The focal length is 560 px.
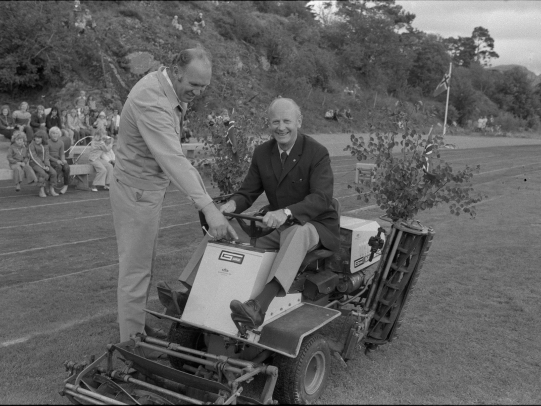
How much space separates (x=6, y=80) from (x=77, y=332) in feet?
72.1

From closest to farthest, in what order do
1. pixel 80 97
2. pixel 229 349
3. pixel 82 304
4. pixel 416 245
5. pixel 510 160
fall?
pixel 229 349
pixel 416 245
pixel 82 304
pixel 80 97
pixel 510 160

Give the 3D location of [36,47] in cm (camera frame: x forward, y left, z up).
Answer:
(2385, 1002, 667)

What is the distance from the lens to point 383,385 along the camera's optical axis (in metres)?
4.06

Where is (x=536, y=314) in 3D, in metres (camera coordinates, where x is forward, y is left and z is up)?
(5.62, -2.69, -1.13)

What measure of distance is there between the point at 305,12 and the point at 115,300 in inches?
2204

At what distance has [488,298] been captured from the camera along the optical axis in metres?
6.15

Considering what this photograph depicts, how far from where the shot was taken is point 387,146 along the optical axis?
503cm

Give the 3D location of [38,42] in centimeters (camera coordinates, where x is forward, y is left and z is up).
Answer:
(2396, 998, 692)

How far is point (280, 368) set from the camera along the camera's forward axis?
12.0ft

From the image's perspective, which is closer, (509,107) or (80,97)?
(80,97)

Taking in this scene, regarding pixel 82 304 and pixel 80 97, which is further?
pixel 80 97

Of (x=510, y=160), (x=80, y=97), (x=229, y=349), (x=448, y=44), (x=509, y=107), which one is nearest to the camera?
(x=229, y=349)

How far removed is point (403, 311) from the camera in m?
4.61

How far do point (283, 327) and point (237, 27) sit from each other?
42.0 metres

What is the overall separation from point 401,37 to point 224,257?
199 ft

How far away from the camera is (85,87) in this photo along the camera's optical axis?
25.1 m

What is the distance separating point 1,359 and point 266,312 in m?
2.13

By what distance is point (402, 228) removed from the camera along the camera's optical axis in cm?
448

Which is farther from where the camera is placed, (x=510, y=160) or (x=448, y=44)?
(x=448, y=44)

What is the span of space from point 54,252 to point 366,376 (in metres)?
5.21

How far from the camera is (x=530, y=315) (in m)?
5.58

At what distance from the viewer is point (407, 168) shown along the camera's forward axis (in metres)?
4.76
